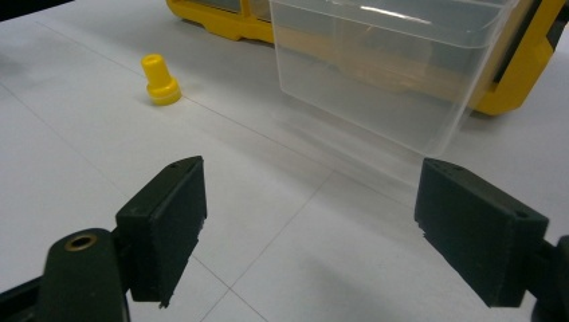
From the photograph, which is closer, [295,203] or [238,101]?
[295,203]

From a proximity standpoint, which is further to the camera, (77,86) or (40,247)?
(77,86)

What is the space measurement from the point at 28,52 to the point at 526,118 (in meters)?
0.505

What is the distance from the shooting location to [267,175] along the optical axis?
190mm

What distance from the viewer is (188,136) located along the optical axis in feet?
0.729

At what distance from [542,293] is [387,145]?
14.5cm

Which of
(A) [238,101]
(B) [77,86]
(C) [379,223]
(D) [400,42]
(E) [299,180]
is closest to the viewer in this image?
(D) [400,42]

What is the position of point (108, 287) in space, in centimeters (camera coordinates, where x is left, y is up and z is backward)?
(3.1, -2.2, -5.0)

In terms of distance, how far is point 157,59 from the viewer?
0.753 ft

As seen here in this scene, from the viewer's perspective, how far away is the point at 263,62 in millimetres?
293

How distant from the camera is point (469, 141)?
0.198 meters

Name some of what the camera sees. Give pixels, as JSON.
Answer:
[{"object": "clear drawer", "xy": [381, 74]}]

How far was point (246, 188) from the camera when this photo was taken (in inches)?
7.22

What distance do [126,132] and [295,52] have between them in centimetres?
15.0

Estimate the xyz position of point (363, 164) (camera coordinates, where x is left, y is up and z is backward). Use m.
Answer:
(-0.051, -0.002, -0.190)

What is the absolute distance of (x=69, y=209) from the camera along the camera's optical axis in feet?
0.596

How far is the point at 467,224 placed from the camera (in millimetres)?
76
